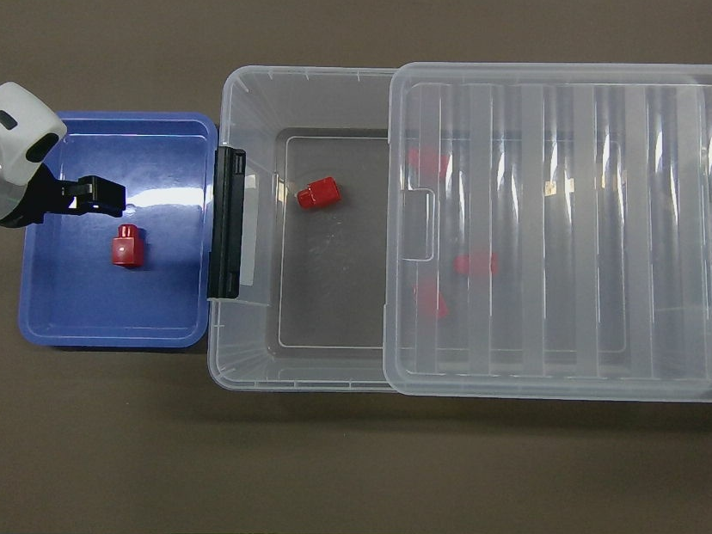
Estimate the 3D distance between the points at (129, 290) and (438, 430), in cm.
48.4
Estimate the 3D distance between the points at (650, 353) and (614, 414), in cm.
20.3
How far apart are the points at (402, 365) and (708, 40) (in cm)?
67.5
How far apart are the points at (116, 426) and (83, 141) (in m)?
0.42
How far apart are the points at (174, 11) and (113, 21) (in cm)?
9.5
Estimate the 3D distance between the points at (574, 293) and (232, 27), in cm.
63.3
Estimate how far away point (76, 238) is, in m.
0.85
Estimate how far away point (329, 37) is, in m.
0.89
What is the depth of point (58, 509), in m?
0.81
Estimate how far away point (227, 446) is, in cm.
82.1
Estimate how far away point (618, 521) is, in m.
0.81
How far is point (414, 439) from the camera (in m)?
0.82
